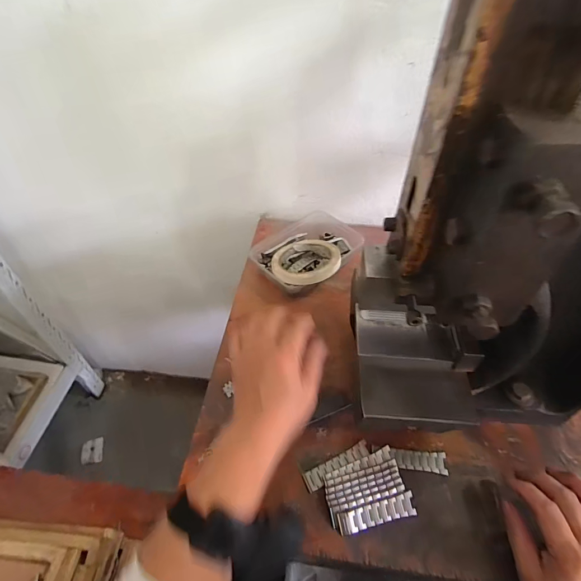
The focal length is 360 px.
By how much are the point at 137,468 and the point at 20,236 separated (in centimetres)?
75.8

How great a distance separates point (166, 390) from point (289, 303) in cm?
86.8

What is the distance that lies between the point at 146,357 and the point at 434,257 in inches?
44.17

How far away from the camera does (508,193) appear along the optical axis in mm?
184

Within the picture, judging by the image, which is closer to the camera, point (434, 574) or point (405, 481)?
point (434, 574)

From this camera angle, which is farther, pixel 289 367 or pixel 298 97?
pixel 298 97

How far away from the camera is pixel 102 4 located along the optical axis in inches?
18.47

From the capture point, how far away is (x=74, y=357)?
3.464ft

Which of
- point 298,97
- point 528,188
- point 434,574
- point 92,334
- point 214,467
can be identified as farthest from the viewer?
point 92,334

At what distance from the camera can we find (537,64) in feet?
0.575

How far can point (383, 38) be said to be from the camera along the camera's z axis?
460 mm

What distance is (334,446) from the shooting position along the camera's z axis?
0.406 m

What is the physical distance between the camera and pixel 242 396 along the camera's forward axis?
1.061 ft

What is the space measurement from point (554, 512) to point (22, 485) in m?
0.704

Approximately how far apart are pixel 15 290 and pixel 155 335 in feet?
1.380

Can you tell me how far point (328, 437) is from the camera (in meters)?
0.412

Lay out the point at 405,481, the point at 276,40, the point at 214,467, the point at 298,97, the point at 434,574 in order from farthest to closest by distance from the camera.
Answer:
1. the point at 298,97
2. the point at 276,40
3. the point at 405,481
4. the point at 434,574
5. the point at 214,467

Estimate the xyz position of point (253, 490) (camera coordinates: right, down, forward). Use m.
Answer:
(-0.030, 0.161, 0.291)

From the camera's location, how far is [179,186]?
645 mm

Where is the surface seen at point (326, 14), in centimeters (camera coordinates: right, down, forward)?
(4.6, -34.9, 45.8)

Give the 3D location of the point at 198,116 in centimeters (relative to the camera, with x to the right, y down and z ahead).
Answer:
(-14.4, -27.3, 56.8)

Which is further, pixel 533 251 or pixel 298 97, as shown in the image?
pixel 298 97

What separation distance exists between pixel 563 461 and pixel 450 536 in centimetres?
16.1
